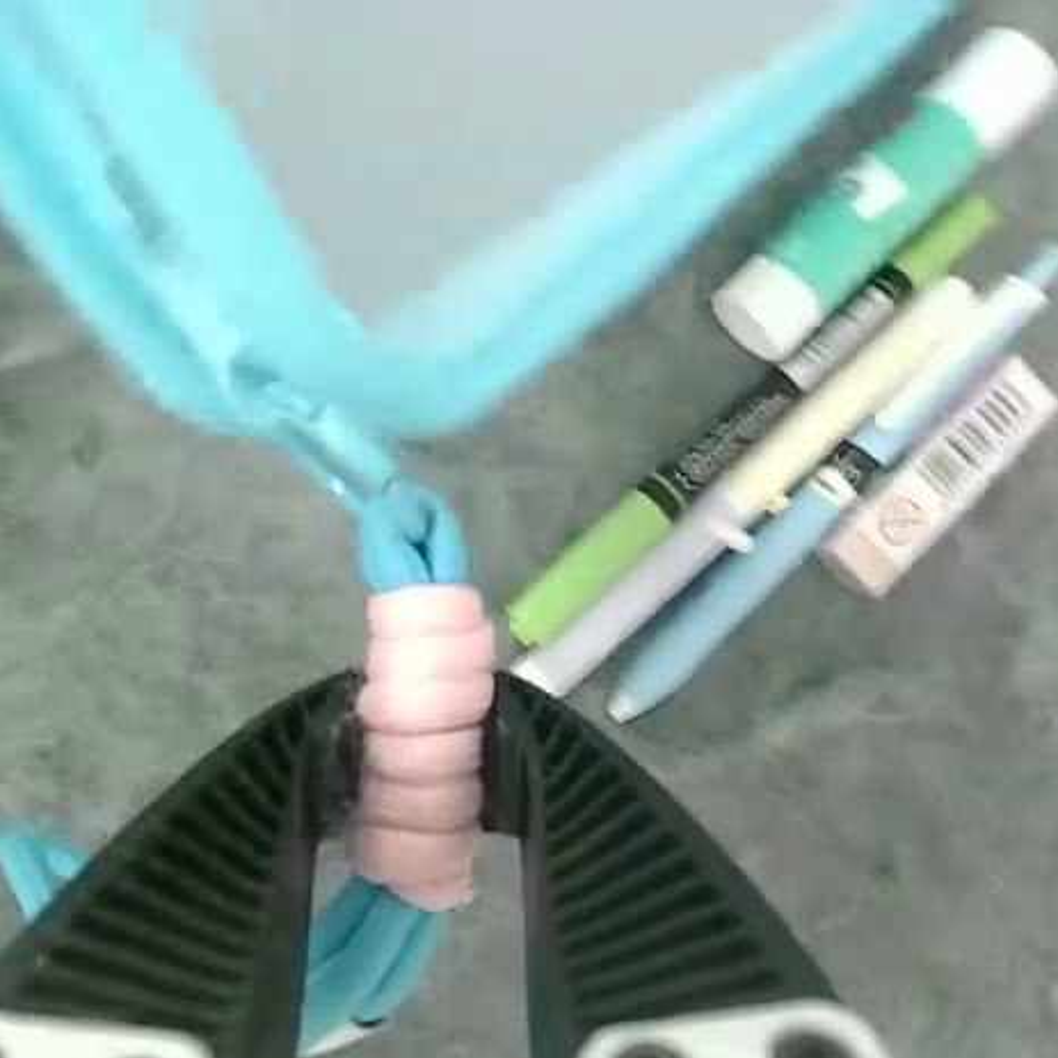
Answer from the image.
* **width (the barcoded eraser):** 1.8 cm
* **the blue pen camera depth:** 23.1 cm
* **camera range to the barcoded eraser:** 22.9 cm
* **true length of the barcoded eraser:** 6.1 cm
